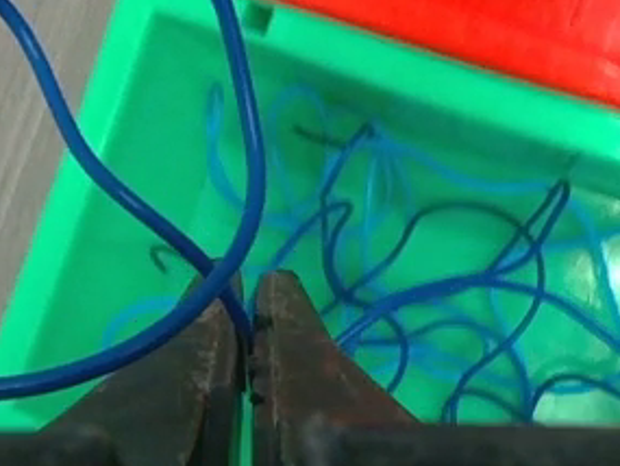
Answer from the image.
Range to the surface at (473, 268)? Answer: 10.8 in
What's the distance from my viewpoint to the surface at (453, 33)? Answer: 7.9 in
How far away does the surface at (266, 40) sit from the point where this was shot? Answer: 8.3 in
